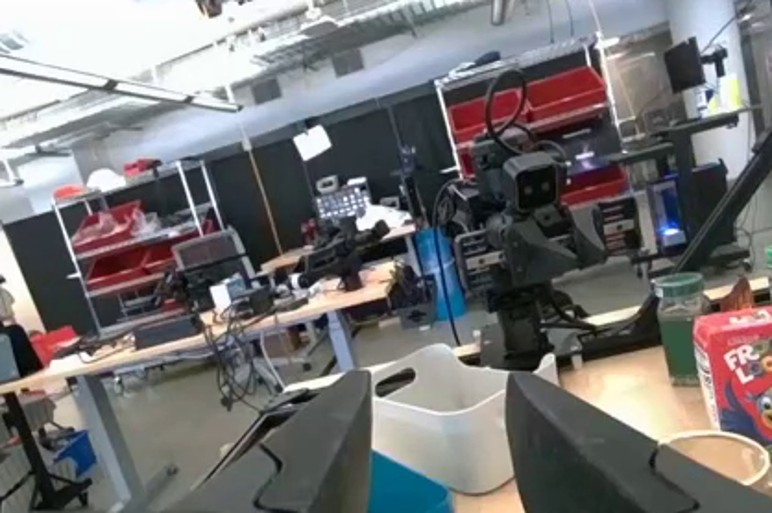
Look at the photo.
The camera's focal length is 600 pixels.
**How far forward until the jaws are level with the red cereal box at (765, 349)?**
Roughly 269 mm

**Estimate the left/right move needed to align the gripper with the red cereal box.**
Right: 243 mm

